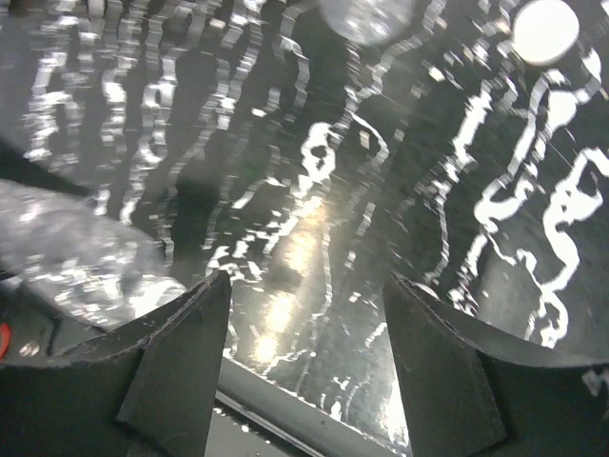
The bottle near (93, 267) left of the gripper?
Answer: yes
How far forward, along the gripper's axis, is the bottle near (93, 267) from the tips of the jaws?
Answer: 0.046 metres
